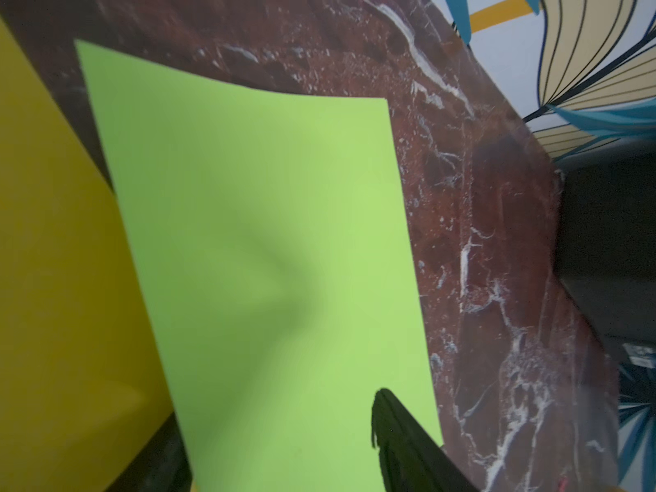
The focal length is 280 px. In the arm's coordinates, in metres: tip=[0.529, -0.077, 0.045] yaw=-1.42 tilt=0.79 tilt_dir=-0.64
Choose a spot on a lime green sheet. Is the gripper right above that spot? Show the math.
Lime green sheet: at (257, 181)
Spot straight below the gripper: (264, 383)
Error right in the image ~ -0.003 m
Error up in the image ~ 0.074 m
Image right, in the arm's axes = (cos(yaw), sin(yaw)) = (cos(-1.42), sin(-1.42)) = (0.150, -0.989)
Image up, in the arm's axes = (-sin(yaw), cos(yaw)) = (0.989, 0.150)
Move = error right * image right + error up * image up = -0.003 * (0.150, -0.989) + 0.074 * (0.989, 0.150) = (0.073, 0.014) m
New position = tip + move = (0.529, -0.077) + (0.073, 0.014) = (0.602, -0.063) m
Length of the move = sqrt(0.073**2 + 0.014**2) = 0.074 m
Lined up (within 0.02 m)? 0.074 >= 0.02, so no
